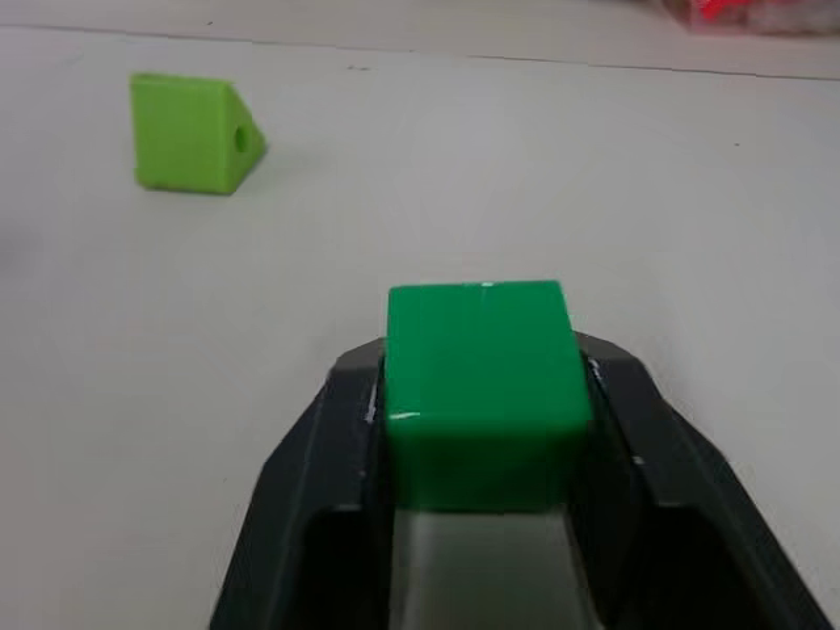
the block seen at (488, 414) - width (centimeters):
3
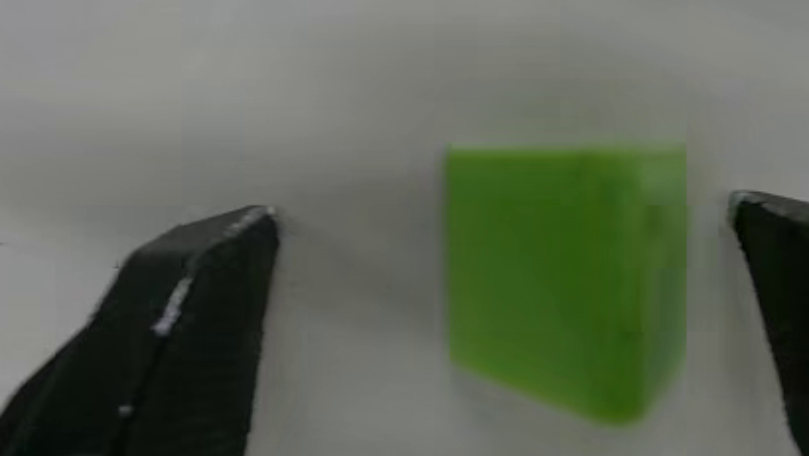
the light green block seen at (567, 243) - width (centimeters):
3
